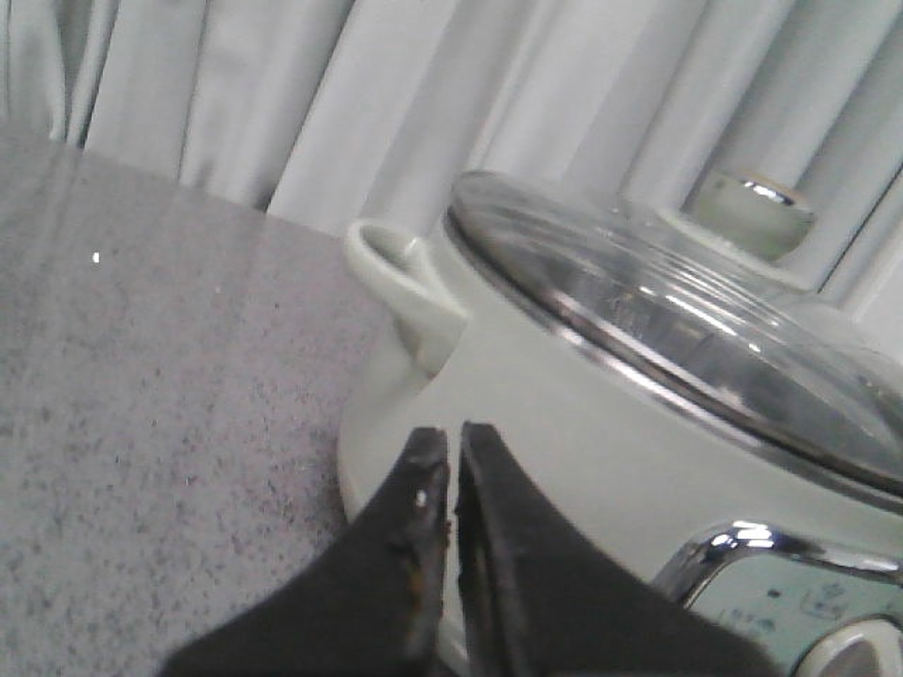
**How far is it from the fingertips to the pot seen at [700, 412], in centimeters? Return JSON.**
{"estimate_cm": 11.0}

